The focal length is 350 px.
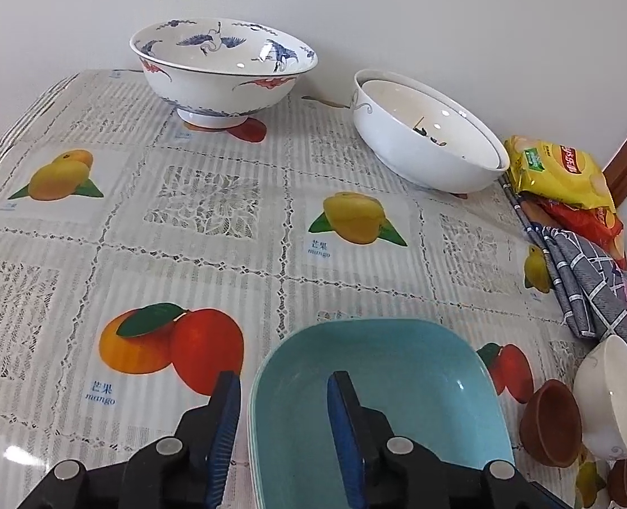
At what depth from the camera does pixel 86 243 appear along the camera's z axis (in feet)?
0.647

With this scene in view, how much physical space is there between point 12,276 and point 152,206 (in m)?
0.116

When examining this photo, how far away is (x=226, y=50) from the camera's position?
35.0 centimetres

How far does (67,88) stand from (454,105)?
0.495 meters

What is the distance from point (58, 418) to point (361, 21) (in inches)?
19.43

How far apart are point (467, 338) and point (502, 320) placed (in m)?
0.057

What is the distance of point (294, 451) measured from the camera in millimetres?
155

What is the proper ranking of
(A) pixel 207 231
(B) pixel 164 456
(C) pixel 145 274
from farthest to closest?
(A) pixel 207 231, (C) pixel 145 274, (B) pixel 164 456

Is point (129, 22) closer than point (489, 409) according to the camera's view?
No

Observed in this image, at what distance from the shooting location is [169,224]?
0.228m

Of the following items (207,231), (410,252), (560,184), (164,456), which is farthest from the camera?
(560,184)

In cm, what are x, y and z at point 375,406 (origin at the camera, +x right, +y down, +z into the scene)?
(3.7, 8.5, 18.2)

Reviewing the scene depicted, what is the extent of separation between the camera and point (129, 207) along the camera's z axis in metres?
0.226

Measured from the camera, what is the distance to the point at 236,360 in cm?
18.5

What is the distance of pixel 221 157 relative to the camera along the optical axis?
29.0 centimetres

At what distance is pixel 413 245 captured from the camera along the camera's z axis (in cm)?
29.2

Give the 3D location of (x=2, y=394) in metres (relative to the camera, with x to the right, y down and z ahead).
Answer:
(-0.171, 0.072, 0.121)

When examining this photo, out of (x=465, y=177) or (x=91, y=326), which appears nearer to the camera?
(x=91, y=326)

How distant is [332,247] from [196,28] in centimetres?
30.1

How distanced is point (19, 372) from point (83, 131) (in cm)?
23.7

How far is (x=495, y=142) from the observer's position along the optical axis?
37.5 centimetres

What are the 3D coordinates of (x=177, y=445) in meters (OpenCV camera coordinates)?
(-0.032, 0.045, 0.069)

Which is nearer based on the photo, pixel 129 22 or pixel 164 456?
pixel 164 456
